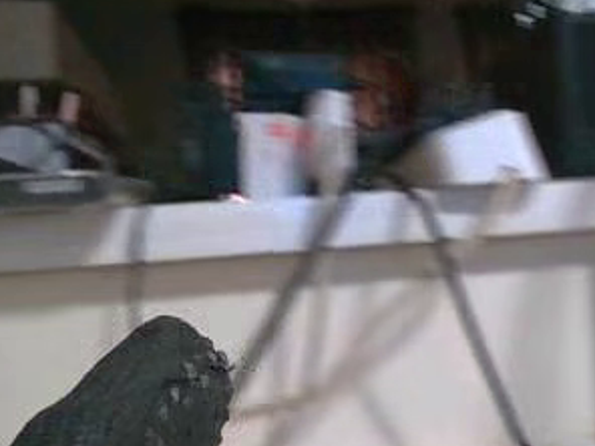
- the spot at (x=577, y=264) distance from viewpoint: 588 millimetres
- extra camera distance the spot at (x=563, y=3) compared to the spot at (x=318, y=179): 118 millimetres
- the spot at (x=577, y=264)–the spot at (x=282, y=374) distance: 235 millimetres
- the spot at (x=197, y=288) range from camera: 566 millimetres
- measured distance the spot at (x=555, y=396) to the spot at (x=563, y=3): 335 millimetres
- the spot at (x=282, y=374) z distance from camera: 567 millimetres
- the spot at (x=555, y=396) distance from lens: 585 millimetres
